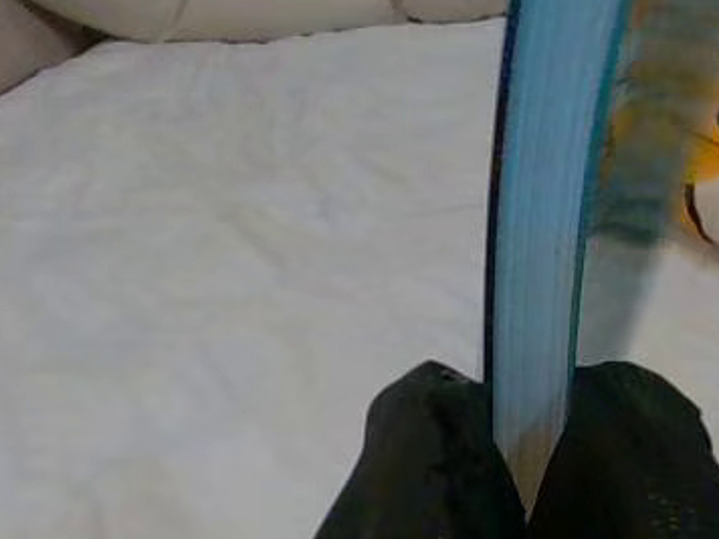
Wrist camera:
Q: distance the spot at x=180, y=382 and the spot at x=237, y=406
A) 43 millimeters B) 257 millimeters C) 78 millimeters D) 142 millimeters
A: A
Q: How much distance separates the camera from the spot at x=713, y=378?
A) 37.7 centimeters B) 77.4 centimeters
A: A
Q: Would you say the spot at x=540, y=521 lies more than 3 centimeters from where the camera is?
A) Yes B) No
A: A
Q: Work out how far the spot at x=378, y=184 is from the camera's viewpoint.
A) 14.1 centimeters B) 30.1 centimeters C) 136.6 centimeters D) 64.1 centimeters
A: D
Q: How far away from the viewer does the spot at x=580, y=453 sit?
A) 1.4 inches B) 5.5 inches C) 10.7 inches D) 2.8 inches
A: D
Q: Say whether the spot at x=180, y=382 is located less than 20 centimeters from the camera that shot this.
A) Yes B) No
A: B
